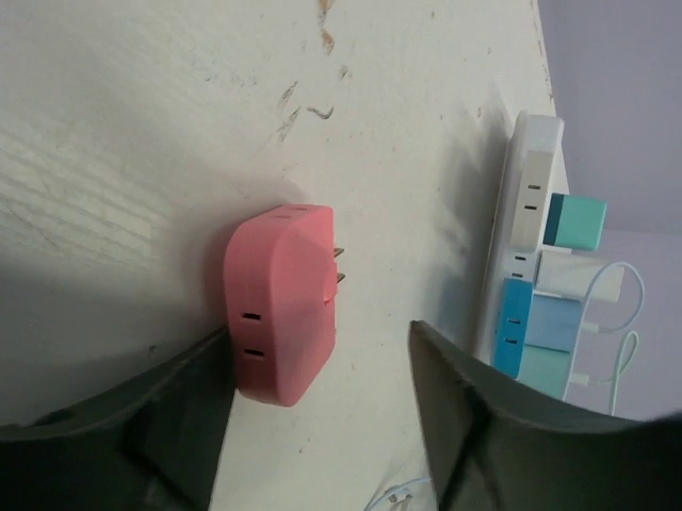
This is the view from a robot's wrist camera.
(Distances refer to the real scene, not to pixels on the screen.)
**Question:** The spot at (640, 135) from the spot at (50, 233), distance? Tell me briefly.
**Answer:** Best guess: 27.3in.

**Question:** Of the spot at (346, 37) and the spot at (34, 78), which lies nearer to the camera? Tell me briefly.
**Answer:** That's the spot at (34, 78).

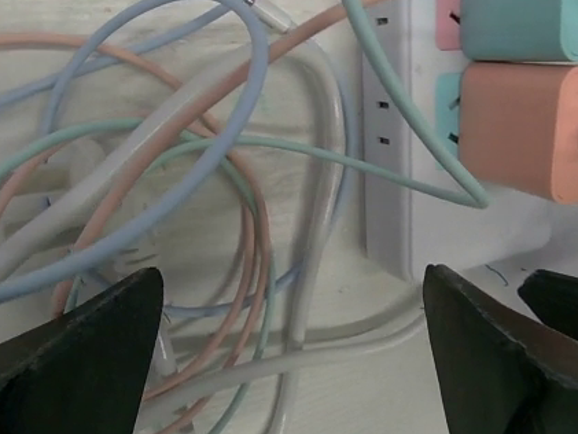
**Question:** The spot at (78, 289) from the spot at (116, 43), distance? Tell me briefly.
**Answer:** Best guess: 3.0in.

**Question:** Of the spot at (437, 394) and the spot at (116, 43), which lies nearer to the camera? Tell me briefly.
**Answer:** That's the spot at (116, 43).

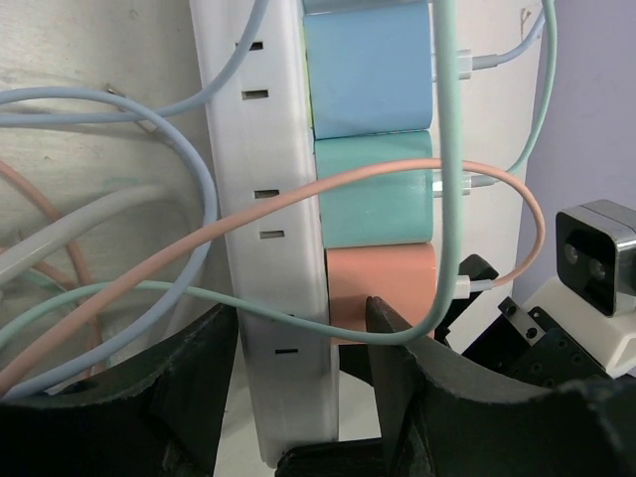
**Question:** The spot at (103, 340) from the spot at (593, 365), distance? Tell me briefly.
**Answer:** Best guess: 7.7in.

